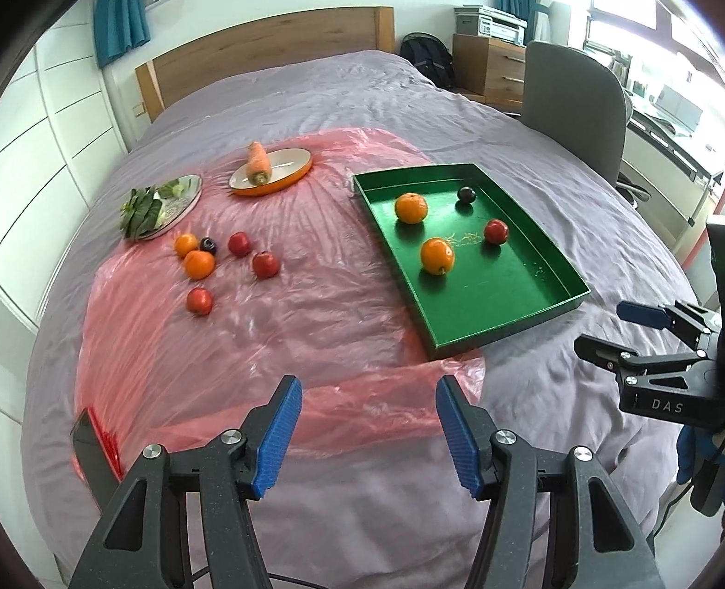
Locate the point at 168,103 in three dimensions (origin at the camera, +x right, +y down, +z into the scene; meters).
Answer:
(-1.144, -1.152, 1.098)

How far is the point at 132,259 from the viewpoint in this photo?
37.4 centimetres

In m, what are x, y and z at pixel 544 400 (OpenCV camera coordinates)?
(0.177, 0.100, 0.220)

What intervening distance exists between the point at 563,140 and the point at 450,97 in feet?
1.586

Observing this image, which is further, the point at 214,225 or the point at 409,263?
the point at 214,225

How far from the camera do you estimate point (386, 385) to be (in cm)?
22.5

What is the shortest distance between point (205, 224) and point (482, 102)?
1759 millimetres

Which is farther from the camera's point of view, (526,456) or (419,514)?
(419,514)

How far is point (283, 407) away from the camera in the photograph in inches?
3.57

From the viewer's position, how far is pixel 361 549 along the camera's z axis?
0.158 meters

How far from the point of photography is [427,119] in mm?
673

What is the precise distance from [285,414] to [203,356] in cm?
23.1

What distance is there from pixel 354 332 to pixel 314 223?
176 millimetres

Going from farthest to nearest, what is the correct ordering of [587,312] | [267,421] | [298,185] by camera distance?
[298,185]
[587,312]
[267,421]

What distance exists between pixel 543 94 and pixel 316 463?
1.025 m

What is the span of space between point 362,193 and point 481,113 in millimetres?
668

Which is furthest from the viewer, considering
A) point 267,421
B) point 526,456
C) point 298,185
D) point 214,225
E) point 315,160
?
point 315,160

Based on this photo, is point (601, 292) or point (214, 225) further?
point (214, 225)

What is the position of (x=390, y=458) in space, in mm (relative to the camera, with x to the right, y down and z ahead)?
(23, 134, 205)

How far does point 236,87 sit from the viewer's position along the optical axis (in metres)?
0.995

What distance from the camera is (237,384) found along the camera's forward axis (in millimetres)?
250

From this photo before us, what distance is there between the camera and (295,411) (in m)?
0.103

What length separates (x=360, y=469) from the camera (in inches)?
7.88
